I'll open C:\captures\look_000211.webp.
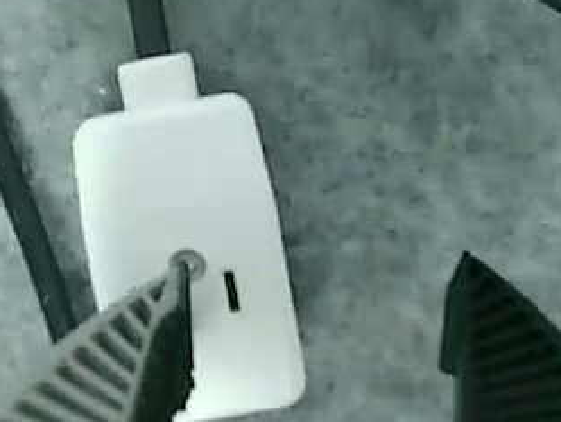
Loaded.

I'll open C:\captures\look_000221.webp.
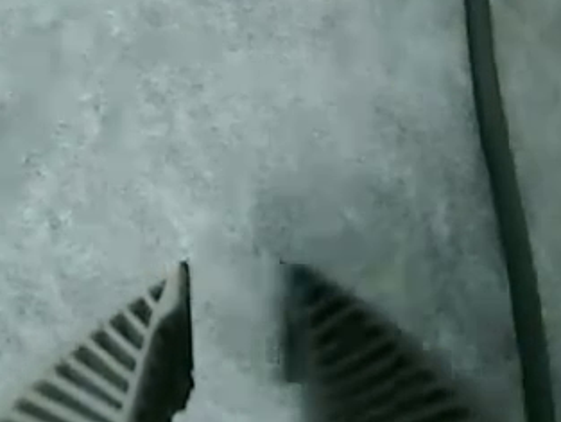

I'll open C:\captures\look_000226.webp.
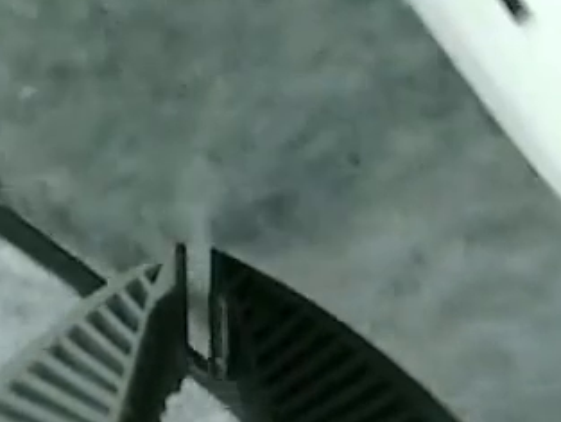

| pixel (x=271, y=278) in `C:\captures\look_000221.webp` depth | 5.9 inches |
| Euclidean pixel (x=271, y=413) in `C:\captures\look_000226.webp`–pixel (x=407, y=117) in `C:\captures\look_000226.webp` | 1.6 inches |
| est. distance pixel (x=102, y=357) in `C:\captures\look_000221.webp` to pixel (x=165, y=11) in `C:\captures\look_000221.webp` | 2.8 inches |
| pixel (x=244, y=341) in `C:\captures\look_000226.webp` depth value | 4.1 inches |
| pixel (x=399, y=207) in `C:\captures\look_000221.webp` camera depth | 5.9 inches |
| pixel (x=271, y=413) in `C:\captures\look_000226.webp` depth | 3.7 inches |
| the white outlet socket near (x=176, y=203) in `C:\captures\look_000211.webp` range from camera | 5.1 inches |
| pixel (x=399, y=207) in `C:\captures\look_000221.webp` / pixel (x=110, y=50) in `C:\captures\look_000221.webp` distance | 2.4 inches |
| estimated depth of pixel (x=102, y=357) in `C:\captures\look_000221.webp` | 4.1 inches |
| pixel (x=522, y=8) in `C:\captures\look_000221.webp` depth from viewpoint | 5.9 inches |
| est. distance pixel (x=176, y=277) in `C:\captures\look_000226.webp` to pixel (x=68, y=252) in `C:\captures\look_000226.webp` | 0.6 inches |
